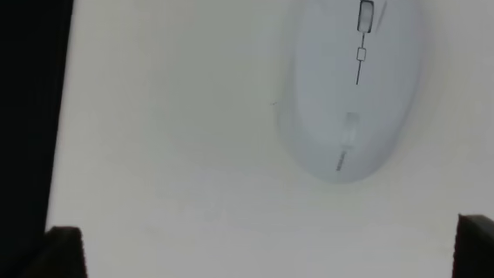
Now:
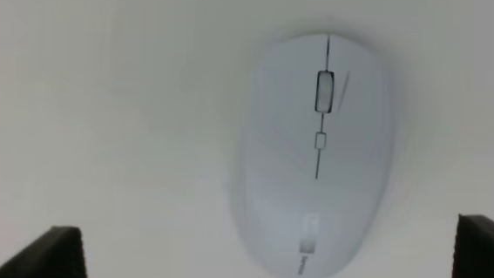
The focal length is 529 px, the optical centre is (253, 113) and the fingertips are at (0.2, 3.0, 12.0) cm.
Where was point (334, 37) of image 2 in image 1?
out of view
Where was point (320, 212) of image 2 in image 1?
[358, 115]
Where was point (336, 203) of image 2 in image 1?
[372, 108]
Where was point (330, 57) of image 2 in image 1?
out of view
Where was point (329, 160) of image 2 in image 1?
[368, 71]
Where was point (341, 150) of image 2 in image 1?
[377, 67]
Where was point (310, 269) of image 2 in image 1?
[347, 167]
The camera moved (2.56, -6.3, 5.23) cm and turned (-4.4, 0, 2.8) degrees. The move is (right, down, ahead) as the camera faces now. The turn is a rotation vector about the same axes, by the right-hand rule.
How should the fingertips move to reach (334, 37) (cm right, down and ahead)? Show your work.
Match in image 1: out of view, so can't triangulate
Depth by eye ≈ 20.9 cm
Right of the camera = (x − centre x) × depth / focal length = (334 − 253) × 20.9 / 529 = 3.2 cm
Down from the camera = (y − centre y) × depth / focal length = (37 − 113) × 20.9 / 529 = -3.0 cm
From the fingertips = (right, down, depth) − fingertips = (3.2, -3.0, 20.9) − (0.2, 3.0, 12.0) = (3.0, -6.0, 8.9) cm
If I closed now, would that point be between the fingertips? no
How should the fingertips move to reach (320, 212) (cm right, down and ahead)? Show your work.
Match in image 1: (358, 115)
Lens distortion: small
With the camera's turn undone = (358, 115) rotated by (4.4, 0, -2.8) degrees = (357, 69)
Shift in y = 69 − 212 = -143 px
Pixels from centre = 69 − 113 = -44 px
Depth = (focal length × move down − pixels from centre × move ahead) / shift = (529 × (-6.3) − (-44) × 5.23) / (-143) = (-3332.7 − (-230.12)) / (-143) = -3102.58 / (-143) = 21.7 cm
Right of the camera = (x − centre x) × depth / focal length = (320 − 253) × 21.7 / 529 = 2.7 cm
Down from the camera = (y − centre y) × depth / focal length = (212 − 113) × 21.7 / 529 = 4.1 cm
From the fingertips = (right, down, depth) − fingertips = (2.7, 4.1, 21.7) − (0.2, 3.0, 12.0) = (2.5, 1.1, 9.7) cm
If I closed now, would that point be between the fingertips? no
